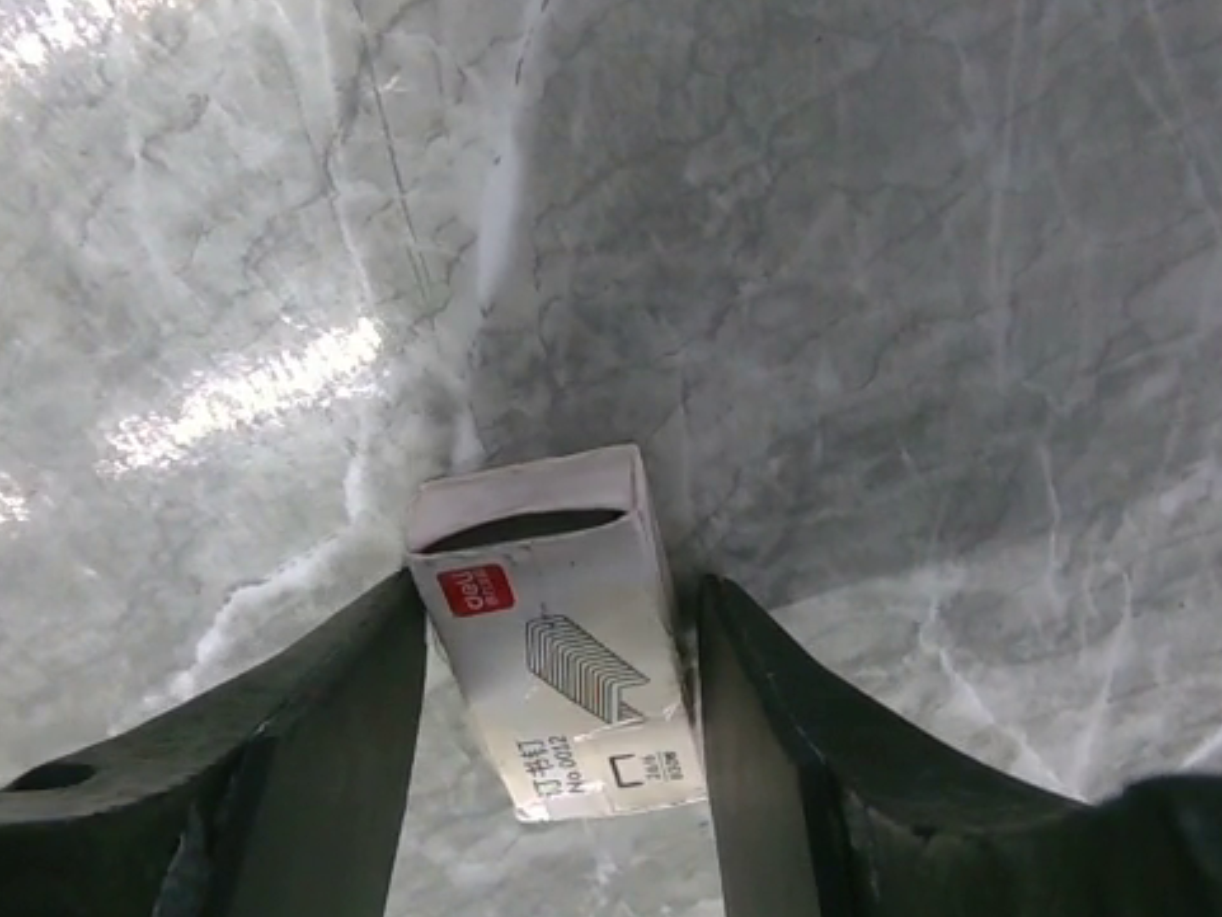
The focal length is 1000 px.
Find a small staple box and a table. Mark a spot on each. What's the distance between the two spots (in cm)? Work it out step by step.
Small staple box: pixel (577, 697), depth ≈ 14.2 cm
Table: pixel (905, 176), depth ≈ 11.3 cm
Difference across the image ≈ 7.5 cm
Depth difference = 14.2 - 11.3 = 2.9 cm
Distance = sqrt(difference across the image^2 + depth difference^2) = sqrt(7.5^2 + 2.9^2) = 8.0 cm
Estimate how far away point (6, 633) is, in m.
0.16
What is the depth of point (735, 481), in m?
0.14
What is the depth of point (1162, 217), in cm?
11.5
